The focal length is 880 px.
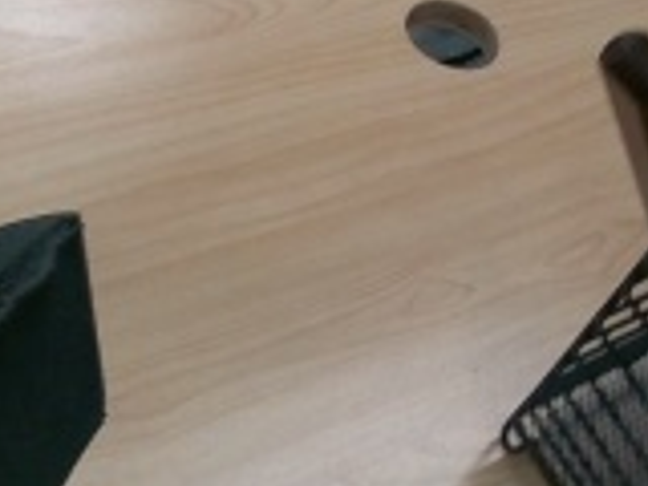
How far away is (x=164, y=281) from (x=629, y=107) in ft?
0.71

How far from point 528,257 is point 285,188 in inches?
4.16

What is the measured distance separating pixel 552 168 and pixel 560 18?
0.363ft

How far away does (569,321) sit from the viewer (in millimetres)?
351

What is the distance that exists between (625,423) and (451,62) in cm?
20.2

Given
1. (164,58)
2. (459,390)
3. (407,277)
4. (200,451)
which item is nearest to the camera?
(200,451)

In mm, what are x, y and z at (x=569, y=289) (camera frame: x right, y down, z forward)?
(104, 20, 361)

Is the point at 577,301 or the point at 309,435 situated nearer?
the point at 309,435

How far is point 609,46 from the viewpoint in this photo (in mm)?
148

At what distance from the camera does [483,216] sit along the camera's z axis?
14.78 inches

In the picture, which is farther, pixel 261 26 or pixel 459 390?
pixel 261 26

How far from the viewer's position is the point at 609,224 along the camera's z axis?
385mm

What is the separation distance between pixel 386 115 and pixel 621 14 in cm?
17.1

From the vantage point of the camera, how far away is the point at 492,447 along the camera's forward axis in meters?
0.31

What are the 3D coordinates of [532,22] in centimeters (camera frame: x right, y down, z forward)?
(11.1, -11.6, 45.7)

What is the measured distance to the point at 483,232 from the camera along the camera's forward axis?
0.37 metres

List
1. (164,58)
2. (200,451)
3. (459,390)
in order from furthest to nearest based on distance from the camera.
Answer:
(164,58), (459,390), (200,451)

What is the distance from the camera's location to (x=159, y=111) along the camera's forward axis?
37.9 centimetres

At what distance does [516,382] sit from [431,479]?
0.05 meters

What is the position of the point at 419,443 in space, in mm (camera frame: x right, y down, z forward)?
(35, 72, 310)

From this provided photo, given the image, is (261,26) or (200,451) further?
(261,26)

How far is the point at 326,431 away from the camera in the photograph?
0.31 m

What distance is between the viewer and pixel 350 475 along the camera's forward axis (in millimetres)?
299
